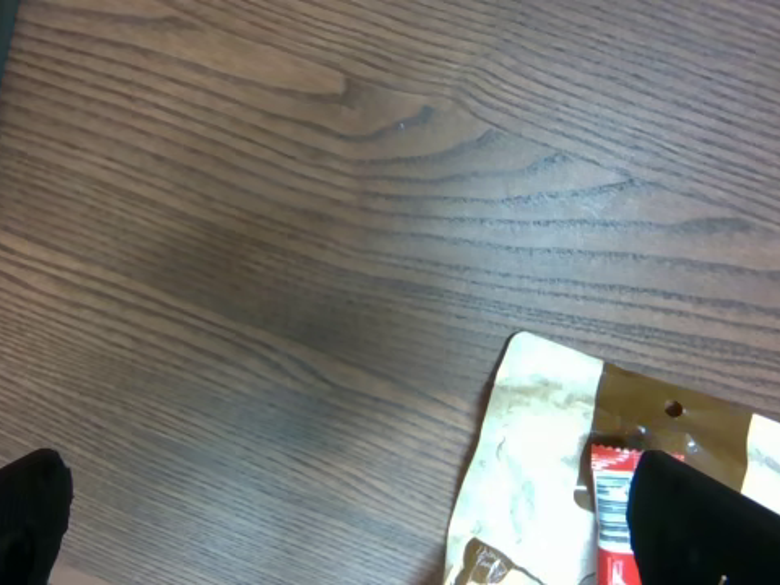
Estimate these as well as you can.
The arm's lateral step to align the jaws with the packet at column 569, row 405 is 104 mm to the right.
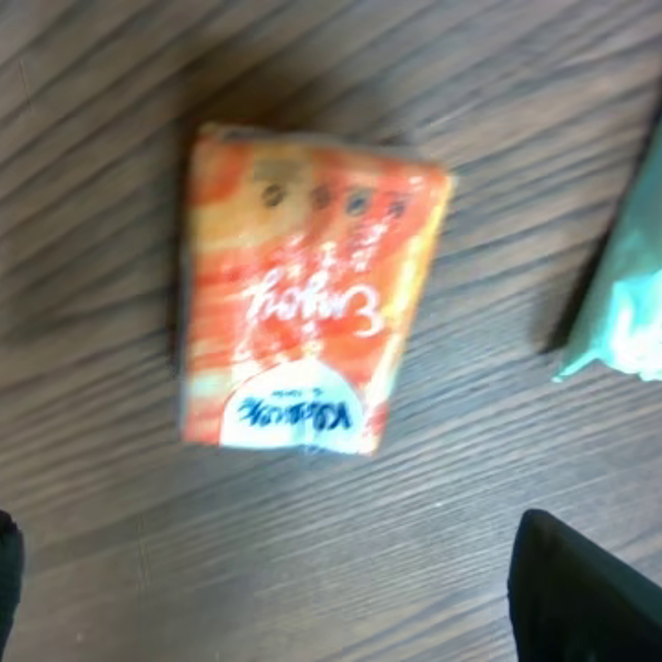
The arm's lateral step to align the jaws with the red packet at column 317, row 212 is 13 mm to the right.
